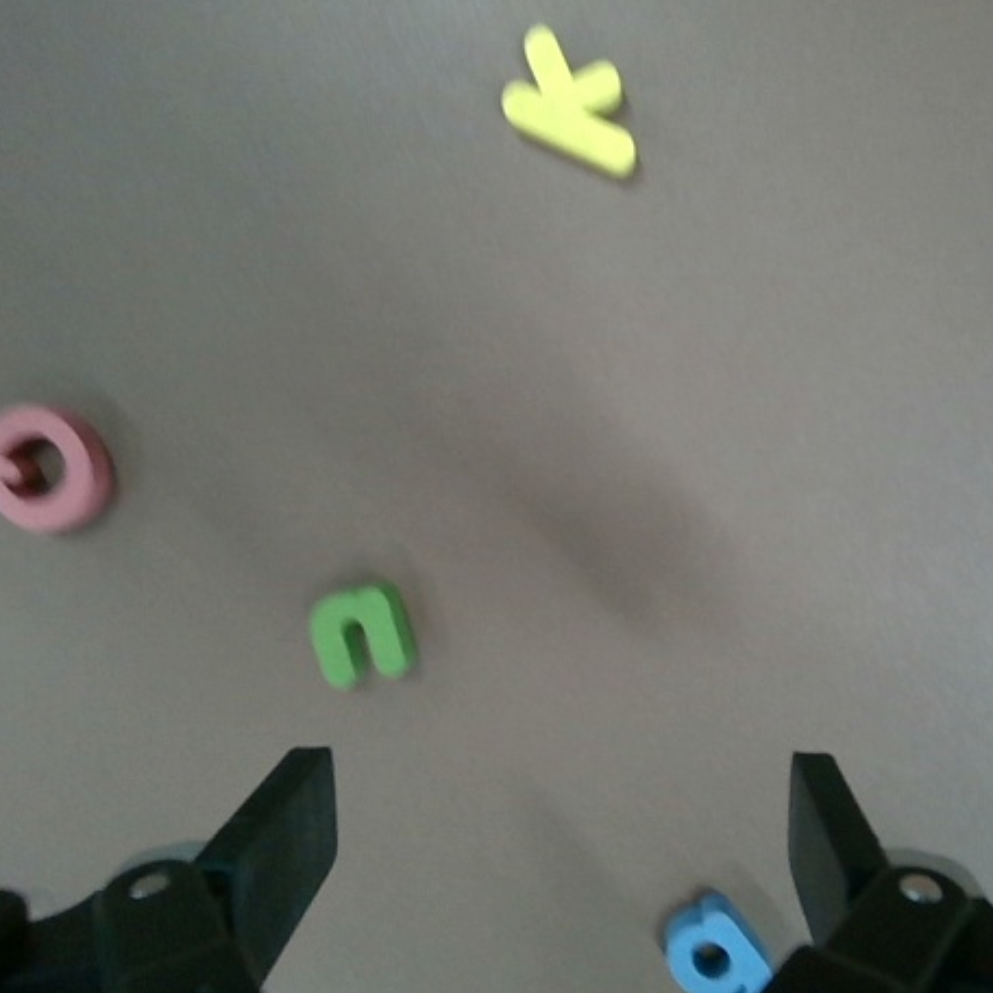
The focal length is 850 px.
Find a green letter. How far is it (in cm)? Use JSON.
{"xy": [360, 632], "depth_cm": 22.5}
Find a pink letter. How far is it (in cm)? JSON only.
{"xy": [40, 467], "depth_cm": 22.6}
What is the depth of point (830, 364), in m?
0.209
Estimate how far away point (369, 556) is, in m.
0.225
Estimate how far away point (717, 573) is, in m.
0.219
